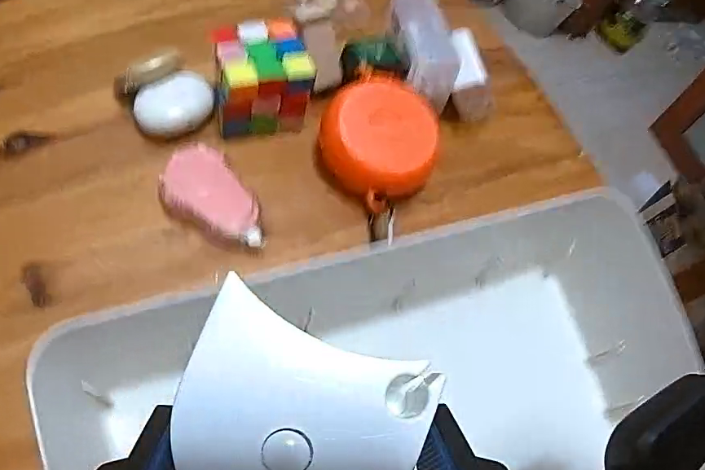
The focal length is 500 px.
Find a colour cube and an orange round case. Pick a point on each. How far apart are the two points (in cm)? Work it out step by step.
Colour cube: at (266, 68), depth ≈ 27.1 cm
Orange round case: at (379, 134), depth ≈ 27.9 cm
Gap across the image ≈ 7.6 cm
Depth gap = 27.9 − 27.1 = 0.8 cm
Total distance = √(gap across the image² + depth gap²) = √(7.6² + 0.8²) = 7.6 cm
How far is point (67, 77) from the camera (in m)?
0.320
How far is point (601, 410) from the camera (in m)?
0.274
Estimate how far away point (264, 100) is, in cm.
28.4
